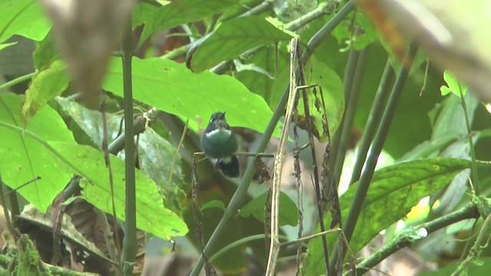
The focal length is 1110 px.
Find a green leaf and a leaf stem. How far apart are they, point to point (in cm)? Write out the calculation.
Green leaf: at (190, 93), depth: about 101.5 cm
Leaf stem: at (374, 155), depth: about 91.7 cm
Offset in the image plane: about 16.7 cm
Depth offset = 101.5 - 91.7 = 9.8 cm
Distance = sqrt(offset in the image plane^2 + depth offset^2) = sqrt(16.7^2 + 9.8^2) = 19.4 cm
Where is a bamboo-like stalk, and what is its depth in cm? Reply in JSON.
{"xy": [373, 119], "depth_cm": 102.6}
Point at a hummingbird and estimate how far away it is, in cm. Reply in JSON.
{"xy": [221, 145], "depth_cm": 95.3}
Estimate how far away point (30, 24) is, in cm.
97.5
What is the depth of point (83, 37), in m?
0.459
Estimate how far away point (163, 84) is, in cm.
101.2
